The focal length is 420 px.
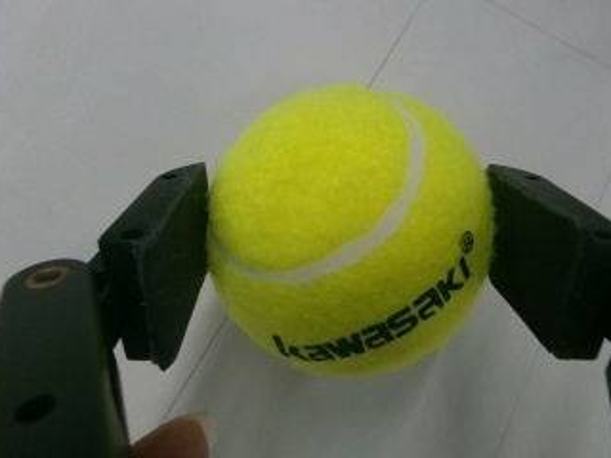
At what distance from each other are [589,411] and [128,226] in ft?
0.471

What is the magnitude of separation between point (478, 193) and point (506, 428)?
0.090 meters

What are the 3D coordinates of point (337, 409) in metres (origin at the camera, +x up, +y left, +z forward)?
(-0.053, -0.009, 0.122)

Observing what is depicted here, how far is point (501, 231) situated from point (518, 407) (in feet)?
0.232

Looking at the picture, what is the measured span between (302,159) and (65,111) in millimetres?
110

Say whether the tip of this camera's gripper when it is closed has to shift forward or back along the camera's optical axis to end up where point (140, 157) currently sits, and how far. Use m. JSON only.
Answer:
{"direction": "forward", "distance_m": 0.029}

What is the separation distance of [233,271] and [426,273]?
0.034m

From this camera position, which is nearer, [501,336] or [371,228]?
[371,228]

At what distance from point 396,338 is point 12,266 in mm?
117

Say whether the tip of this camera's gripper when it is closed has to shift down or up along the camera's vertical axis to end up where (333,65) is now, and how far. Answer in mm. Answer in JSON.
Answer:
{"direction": "up", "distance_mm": 55}

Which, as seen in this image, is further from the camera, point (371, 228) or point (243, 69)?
point (243, 69)

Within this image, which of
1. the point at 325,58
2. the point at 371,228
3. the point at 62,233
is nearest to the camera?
the point at 371,228

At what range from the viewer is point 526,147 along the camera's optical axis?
147 mm

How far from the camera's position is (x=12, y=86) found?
0.457 ft

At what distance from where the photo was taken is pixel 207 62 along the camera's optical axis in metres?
0.146

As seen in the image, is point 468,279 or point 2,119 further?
point 2,119

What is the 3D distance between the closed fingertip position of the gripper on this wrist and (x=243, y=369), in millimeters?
56

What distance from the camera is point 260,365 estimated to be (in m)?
0.124

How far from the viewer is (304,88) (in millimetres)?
147

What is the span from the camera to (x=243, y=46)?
0.489 ft

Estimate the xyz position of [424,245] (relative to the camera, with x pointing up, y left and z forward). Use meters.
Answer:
(-0.003, -0.019, 0.064)

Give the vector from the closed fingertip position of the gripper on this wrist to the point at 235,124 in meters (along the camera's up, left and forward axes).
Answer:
(0.031, 0.032, 0.034)

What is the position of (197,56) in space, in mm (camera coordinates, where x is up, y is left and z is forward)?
(61, 38, 147)

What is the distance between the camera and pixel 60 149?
135mm

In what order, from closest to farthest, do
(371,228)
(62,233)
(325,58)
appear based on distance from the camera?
(371,228)
(62,233)
(325,58)

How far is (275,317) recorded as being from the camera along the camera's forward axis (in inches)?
2.83

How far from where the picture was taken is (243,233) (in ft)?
0.232
